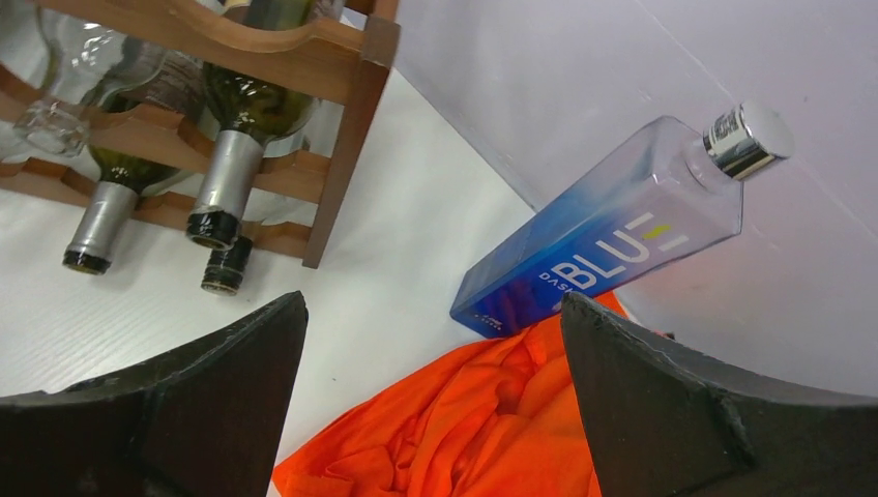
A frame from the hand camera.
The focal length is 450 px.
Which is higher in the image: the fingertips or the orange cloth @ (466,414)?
The fingertips
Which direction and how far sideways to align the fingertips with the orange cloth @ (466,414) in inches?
Right: 1.0 inches
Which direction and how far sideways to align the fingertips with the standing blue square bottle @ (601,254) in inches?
Right: 4.2 inches
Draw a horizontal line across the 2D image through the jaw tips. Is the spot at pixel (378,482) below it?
Yes
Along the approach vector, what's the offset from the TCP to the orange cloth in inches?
~1.8 inches
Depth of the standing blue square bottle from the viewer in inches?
~11.2 inches
